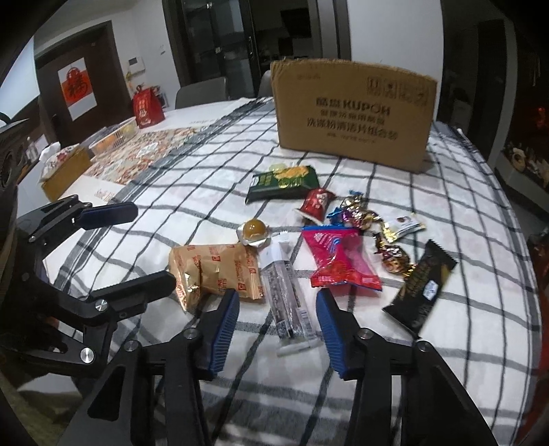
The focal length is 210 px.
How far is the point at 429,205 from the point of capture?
0.730 ft

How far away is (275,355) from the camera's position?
0.140 metres

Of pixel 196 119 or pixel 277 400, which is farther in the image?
pixel 196 119

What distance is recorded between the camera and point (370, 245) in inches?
7.70

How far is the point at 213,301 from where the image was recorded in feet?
0.575

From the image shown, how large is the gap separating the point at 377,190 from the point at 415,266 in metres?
0.124

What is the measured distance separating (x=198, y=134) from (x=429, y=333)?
1.955 feet

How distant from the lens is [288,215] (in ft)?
0.773

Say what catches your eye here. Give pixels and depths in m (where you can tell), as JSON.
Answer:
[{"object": "pink packet", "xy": [343, 261], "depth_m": 0.157}, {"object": "cardboard box", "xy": [353, 113], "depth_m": 0.243}, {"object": "yellow jelly cup", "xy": [253, 230], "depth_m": 0.202}, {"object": "clear tube pack", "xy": [288, 295]}, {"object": "green packet", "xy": [285, 182], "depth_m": 0.248}, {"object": "red gift bag", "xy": [148, 106], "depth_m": 0.676}]

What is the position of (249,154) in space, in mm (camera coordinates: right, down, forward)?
(-48, -141, 347)

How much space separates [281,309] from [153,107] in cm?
99.6

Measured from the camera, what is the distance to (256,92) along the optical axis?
1.483 m

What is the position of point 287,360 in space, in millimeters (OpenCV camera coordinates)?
(7, 91, 137)

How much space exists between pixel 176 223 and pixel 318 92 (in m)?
0.261

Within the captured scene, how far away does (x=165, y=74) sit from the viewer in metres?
1.449

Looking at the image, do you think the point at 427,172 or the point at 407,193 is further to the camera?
the point at 427,172

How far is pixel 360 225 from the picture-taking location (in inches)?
7.92

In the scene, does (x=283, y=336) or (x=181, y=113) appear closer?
(x=283, y=336)
